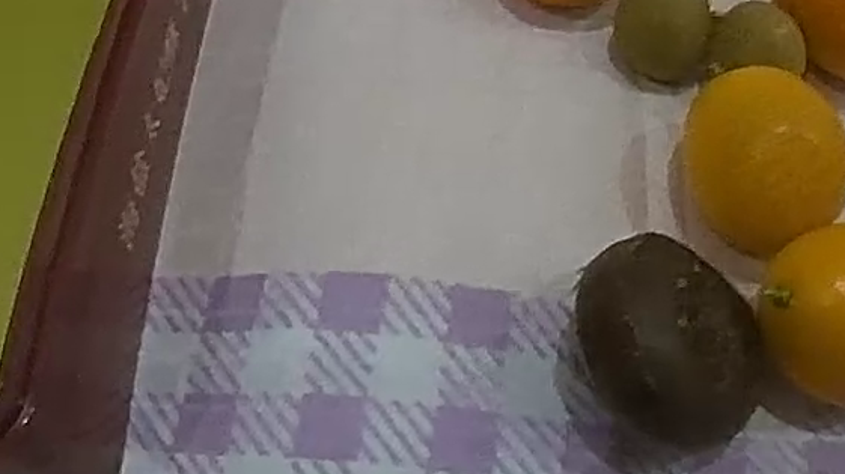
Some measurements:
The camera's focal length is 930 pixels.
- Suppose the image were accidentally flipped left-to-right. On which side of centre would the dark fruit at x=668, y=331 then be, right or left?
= left
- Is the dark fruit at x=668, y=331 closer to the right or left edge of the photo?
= right
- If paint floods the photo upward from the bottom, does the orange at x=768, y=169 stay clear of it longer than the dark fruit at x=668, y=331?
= yes
